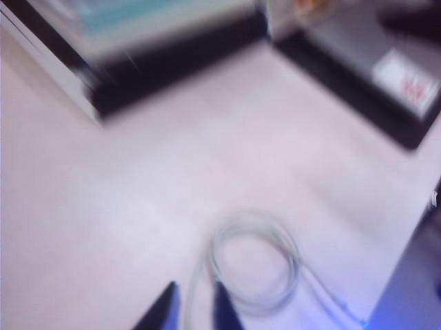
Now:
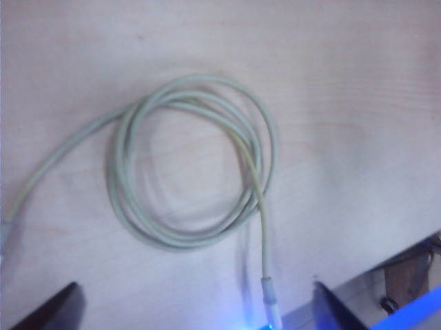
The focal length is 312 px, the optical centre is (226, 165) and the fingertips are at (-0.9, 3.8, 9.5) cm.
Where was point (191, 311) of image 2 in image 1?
out of view
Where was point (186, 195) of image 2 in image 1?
[259, 280]
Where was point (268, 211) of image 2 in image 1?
[308, 261]
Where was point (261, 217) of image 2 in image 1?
[306, 267]
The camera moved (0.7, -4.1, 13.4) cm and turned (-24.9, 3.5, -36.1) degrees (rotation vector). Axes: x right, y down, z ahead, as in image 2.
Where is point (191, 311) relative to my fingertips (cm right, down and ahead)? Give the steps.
Match in image 1: out of view, so can't triangulate
Estimated depth ~ 17.5 cm
Right of the camera = (x - centre x) * depth / focal length = (191 - 226) * 17.5 / 312 = -2.0 cm
Down from the camera = (y - centre y) * depth / focal length = (311 - 165) * 17.5 / 312 = 8.2 cm
From the fingertips = (right, down, depth) - fingertips = (-2.0, 8.2, 17.5) - (-0.9, 3.8, 9.5) = (-1.1, 4.4, 8.0) cm
If I closed now, would that point be between the fingertips? no
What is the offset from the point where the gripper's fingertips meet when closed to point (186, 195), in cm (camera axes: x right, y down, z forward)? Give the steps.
Match in image 1: (259, 280)
Lens distortion: small
Corrected for the turn = (259, 280) rotated by (24.9, -3.5, 36.1) degrees = (210, 140)
Parallax in y = 140 - 195 = -55 px
Pixels from centre = 140 - 165 = -25 px
Depth = (focal length * move down - pixels from centre * move ahead) / parallax = (312 * (-4.1) - (-25) * 13.4) / (-55) = (-1279.2 - (-335)) / (-55) = -944.2 / (-55) = 17.2 cm
Right of the camera = (x - centre x) * depth / focal length = (186 - 226) * 17.2 / 312 = -2.2 cm
Down from the camera = (y - centre y) * depth / focal length = (195 - 165) * 17.2 / 312 = 1.7 cm
From the fingertips = (right, down, depth) - fingertips = (-2.2, 1.7, 17.2) - (-0.9, 3.8, 9.5) = (-1.3, -2.1, 7.7) cm
If I closed now, would that point be between the fingertips? no
